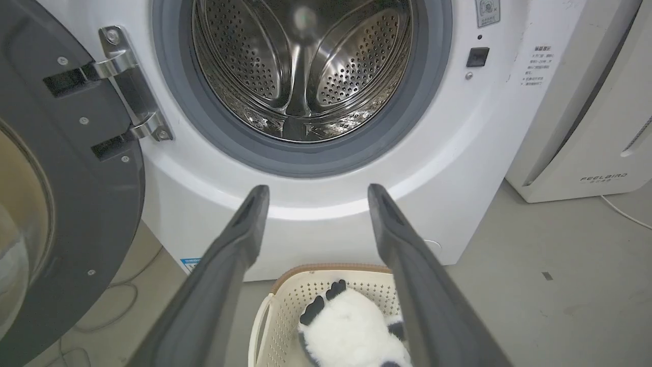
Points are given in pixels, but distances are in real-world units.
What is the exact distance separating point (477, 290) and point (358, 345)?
337 mm

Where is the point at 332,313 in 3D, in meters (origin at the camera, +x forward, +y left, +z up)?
(0.414, -0.015, -0.226)

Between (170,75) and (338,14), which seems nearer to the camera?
(170,75)

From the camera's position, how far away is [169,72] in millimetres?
290

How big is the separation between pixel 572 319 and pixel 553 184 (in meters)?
0.348

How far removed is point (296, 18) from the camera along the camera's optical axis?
59.3 centimetres

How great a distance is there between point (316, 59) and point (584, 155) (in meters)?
0.716

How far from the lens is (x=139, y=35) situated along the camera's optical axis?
266 mm

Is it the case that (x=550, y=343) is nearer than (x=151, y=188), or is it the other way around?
(x=151, y=188)

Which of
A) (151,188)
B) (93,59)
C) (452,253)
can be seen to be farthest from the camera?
(452,253)

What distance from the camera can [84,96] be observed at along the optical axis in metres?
0.238

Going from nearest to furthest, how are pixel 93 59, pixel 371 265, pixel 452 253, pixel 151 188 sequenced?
pixel 93 59
pixel 151 188
pixel 371 265
pixel 452 253

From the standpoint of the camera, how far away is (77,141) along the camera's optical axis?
0.246m

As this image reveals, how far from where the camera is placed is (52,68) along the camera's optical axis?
0.697 feet

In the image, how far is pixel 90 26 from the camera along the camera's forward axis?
24.8 centimetres

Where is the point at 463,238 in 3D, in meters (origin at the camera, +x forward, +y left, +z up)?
(0.505, -0.286, -0.126)

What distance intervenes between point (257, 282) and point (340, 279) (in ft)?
0.769

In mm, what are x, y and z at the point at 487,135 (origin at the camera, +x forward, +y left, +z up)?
(343, -228, 59)

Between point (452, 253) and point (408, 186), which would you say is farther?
point (452, 253)

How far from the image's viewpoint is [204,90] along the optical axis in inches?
13.70

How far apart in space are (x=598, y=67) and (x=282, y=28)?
2.280 feet

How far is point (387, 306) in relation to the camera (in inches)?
19.92

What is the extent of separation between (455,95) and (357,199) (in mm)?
217
